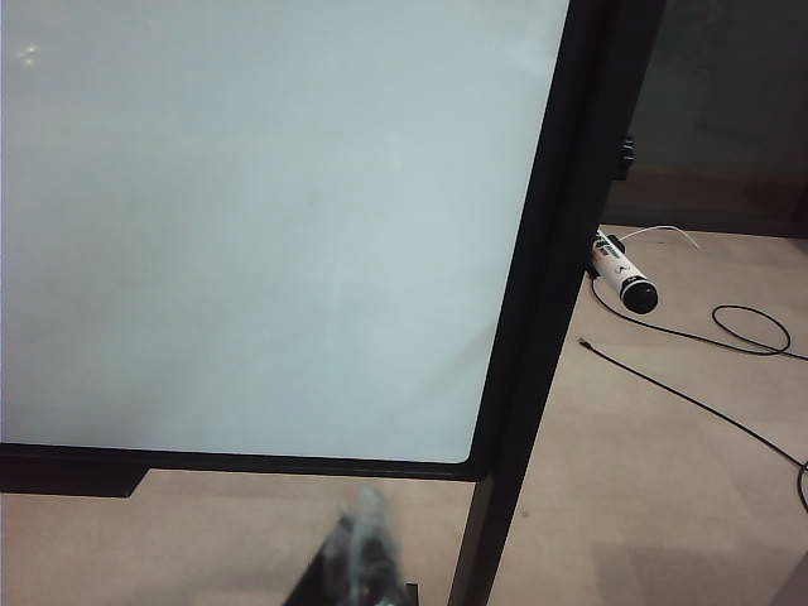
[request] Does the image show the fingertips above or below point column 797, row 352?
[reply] below
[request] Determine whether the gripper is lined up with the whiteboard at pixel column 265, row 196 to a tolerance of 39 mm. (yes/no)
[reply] no
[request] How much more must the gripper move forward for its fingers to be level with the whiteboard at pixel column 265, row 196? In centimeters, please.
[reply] 20.7 cm
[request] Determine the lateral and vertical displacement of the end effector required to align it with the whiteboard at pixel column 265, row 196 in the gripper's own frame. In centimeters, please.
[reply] left: 6.8 cm; down: 2.3 cm
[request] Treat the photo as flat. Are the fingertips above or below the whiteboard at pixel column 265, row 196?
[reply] below
